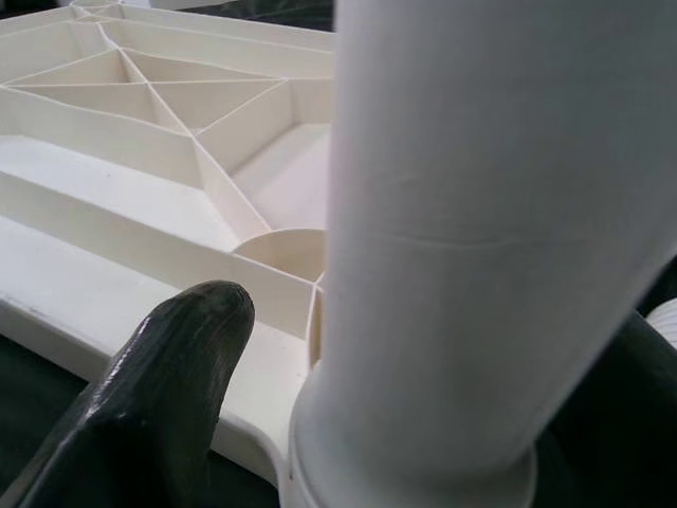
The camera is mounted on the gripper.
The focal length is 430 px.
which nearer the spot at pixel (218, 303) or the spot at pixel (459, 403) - The spot at pixel (459, 403).
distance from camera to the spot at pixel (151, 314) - 73 mm.
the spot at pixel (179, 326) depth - 68 mm.
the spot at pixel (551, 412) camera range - 65 mm.
